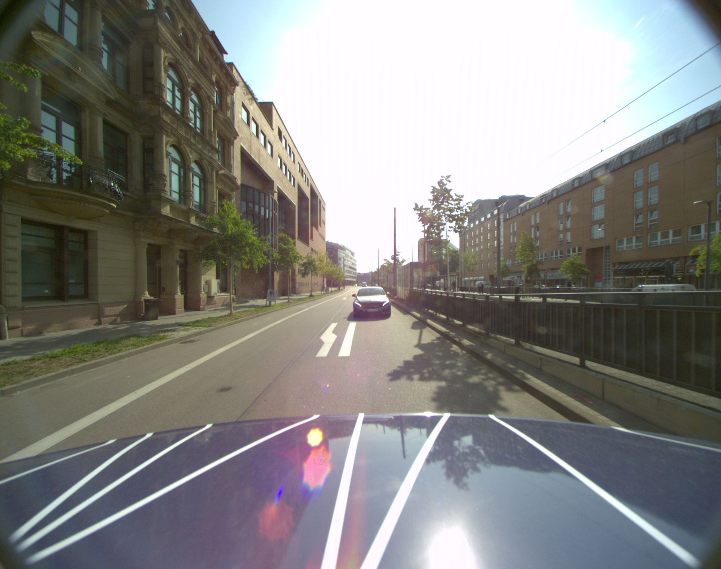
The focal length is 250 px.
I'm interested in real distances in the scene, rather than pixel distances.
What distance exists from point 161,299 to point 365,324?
1042 cm

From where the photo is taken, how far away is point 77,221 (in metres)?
8.54

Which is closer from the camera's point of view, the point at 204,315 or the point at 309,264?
the point at 204,315

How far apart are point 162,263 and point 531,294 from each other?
2680cm

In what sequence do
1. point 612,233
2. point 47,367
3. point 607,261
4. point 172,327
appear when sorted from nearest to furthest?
point 47,367, point 172,327, point 612,233, point 607,261

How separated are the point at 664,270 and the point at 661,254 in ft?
20.1

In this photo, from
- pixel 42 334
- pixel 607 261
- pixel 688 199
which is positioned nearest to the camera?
pixel 42 334

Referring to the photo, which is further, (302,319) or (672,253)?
(672,253)

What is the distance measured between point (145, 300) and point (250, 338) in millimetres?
6296

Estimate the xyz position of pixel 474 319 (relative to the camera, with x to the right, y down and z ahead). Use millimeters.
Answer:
(2885, 829, 6462)

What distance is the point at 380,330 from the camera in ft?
29.6

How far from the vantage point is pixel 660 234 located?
31.2 m

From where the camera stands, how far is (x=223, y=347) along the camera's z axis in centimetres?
738

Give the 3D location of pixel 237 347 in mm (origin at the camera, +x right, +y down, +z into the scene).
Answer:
(-3629, 1755, 7412)

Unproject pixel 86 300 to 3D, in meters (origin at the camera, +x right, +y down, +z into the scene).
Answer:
(-10.09, 0.49, 9.26)

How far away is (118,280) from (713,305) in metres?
24.0

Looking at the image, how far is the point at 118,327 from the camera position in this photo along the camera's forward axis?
31.8ft

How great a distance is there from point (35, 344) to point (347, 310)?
41.0ft

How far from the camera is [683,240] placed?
27423mm

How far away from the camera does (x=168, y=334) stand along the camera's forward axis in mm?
8924

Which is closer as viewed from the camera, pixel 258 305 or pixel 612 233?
pixel 258 305

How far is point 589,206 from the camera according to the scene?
39167 mm

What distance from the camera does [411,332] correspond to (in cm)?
856
